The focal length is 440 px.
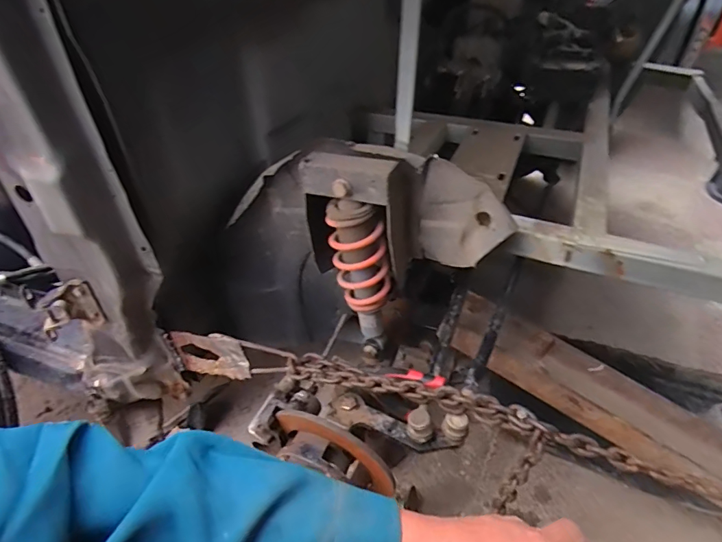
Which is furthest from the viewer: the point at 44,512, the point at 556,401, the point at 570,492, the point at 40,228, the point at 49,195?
the point at 570,492

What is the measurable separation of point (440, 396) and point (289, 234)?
35.8 cm

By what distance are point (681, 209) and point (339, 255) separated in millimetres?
1542

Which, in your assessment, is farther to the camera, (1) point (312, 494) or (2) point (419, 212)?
(2) point (419, 212)

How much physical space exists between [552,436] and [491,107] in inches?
40.80

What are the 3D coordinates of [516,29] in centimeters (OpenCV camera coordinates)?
(39.3, -61.1, 111.9)

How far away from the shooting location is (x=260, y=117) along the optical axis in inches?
33.25

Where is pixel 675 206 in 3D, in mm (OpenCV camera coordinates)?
(1159, -239, 1630)

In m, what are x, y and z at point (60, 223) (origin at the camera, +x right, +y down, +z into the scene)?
(-0.369, -0.059, 0.543)

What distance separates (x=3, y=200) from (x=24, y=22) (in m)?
0.624

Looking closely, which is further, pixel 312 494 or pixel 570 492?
pixel 570 492

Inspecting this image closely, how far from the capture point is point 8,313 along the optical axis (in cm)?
91.0

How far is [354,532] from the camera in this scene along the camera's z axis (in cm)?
31.2

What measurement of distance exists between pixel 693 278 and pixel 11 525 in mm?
664

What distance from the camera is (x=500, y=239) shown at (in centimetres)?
56.9

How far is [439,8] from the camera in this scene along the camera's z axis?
1.057m

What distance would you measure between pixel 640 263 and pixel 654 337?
29.62 inches

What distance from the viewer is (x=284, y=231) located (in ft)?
2.473

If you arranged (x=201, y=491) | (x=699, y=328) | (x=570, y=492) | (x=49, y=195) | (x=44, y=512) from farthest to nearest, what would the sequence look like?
(x=699, y=328)
(x=570, y=492)
(x=49, y=195)
(x=201, y=491)
(x=44, y=512)

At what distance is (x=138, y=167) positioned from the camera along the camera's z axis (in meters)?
0.973

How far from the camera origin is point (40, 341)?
848 millimetres

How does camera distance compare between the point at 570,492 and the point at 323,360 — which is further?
the point at 570,492

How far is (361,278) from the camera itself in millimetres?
646
